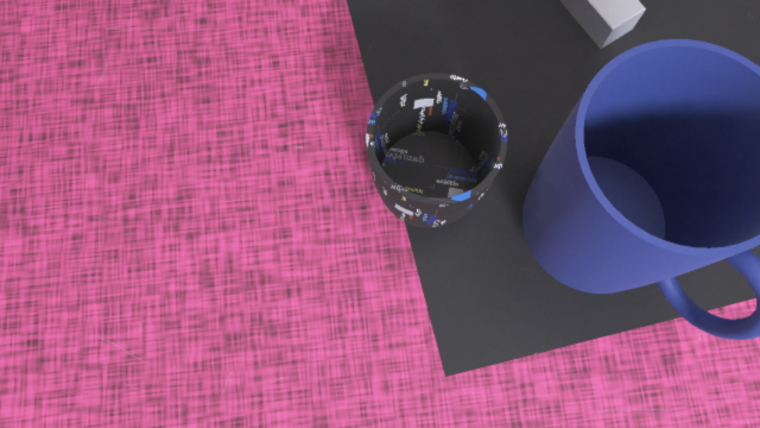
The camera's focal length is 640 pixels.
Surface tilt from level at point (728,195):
88 deg
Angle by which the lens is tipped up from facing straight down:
16 deg
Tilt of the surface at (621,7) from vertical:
90 deg
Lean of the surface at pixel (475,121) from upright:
3 deg
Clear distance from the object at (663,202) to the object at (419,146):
2.0 centimeters
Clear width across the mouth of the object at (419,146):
6.6 centimeters
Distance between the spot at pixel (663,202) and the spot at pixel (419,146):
14.8 centimeters
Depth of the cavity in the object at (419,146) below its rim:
6.0 centimeters
